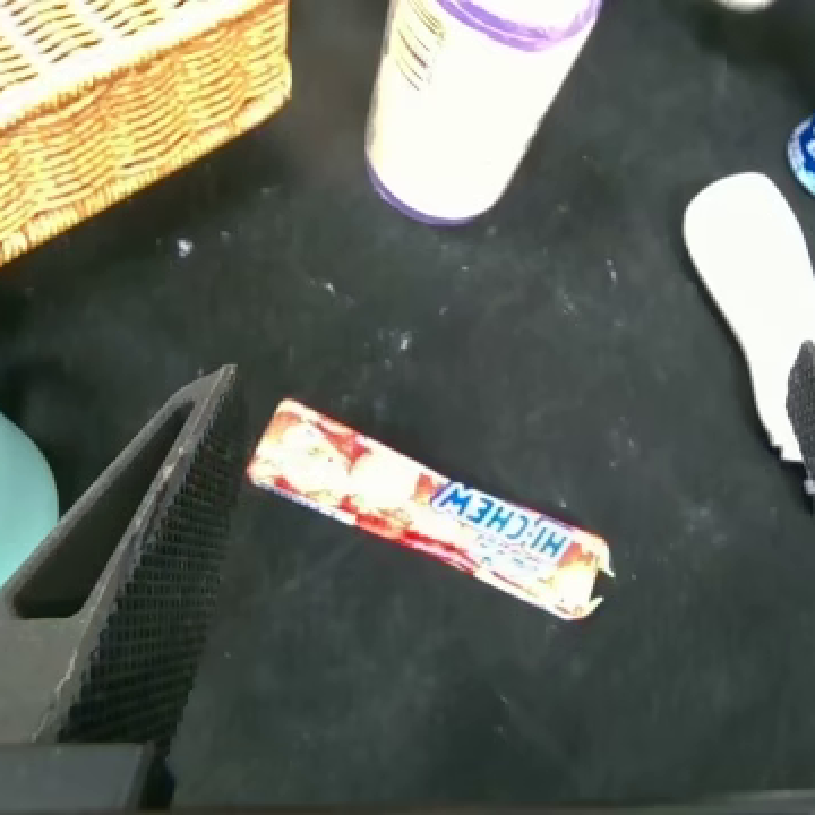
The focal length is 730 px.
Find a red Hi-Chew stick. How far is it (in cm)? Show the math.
Location: (426, 510)
Edges: (263, 437), (595, 586)
Size in the image = sqrt((595 - 263)**2 + (586 - 437)**2) = 364 px
Real size ~ 12.5 cm
Depth = focal length * real size / size in the image = 730 * 12.5 / 364 = 25.1 cm
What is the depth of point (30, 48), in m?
0.282
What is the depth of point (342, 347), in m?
0.279
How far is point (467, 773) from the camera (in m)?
0.240
